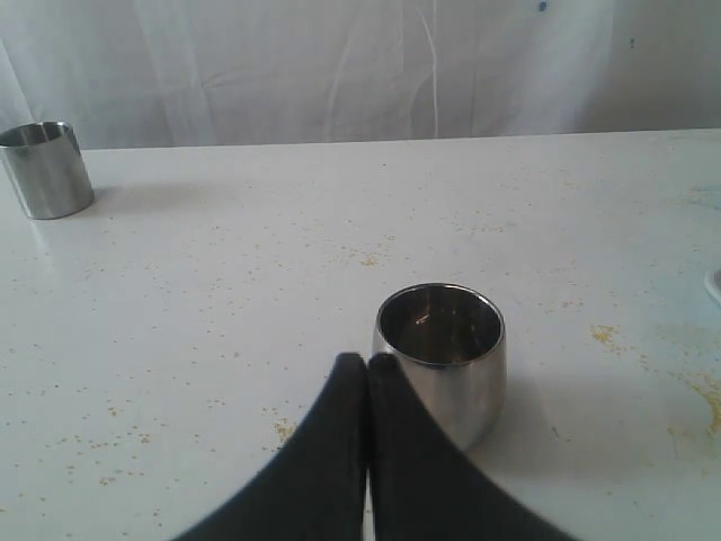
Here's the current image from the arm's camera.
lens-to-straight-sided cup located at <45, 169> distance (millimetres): 539
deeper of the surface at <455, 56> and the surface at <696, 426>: surface at <455, 56>
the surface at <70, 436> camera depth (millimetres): 327
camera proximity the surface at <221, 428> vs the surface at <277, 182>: surface at <221, 428>
